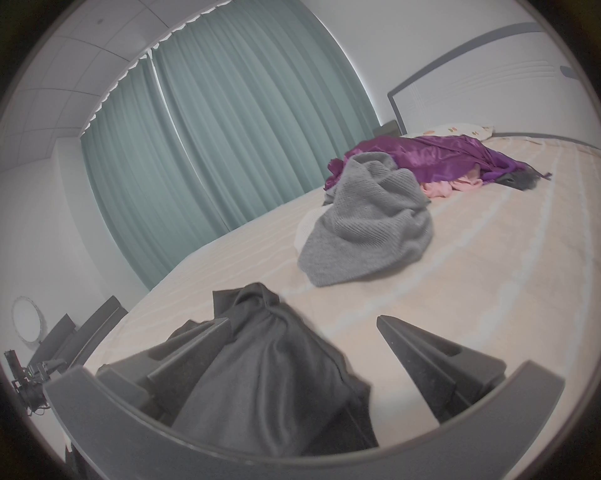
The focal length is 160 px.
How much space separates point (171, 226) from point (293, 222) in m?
1.632

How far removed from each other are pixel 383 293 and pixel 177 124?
73.48 inches

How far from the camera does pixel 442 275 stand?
0.117 meters

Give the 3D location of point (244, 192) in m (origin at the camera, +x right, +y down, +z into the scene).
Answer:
(-0.498, -0.423, 1.368)

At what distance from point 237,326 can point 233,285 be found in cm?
14.4

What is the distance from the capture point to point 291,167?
1317 mm

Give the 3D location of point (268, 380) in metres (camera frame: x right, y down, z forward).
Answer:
(-0.025, 0.110, 0.101)

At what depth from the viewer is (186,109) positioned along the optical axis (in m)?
1.015

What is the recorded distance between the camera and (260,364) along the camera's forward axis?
116 millimetres

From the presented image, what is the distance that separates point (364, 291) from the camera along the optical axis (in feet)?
0.495

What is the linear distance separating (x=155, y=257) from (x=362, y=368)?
2334 millimetres

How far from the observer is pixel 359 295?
149 mm

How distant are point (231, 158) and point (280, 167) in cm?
43.5

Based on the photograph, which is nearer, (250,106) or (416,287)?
(416,287)

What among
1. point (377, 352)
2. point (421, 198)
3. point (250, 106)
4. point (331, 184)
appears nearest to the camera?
point (377, 352)

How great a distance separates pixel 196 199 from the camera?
1353mm

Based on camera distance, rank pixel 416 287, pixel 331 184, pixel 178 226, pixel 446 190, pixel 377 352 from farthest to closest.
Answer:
pixel 178 226 → pixel 331 184 → pixel 446 190 → pixel 416 287 → pixel 377 352

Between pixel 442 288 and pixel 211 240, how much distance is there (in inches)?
68.59

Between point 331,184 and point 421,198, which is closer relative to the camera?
point 421,198

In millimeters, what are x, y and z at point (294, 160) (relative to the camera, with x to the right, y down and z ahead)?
(-53, -669, 1296)

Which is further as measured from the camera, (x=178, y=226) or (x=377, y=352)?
(x=178, y=226)

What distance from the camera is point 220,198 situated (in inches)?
54.07

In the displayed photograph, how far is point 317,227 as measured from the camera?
0.751ft
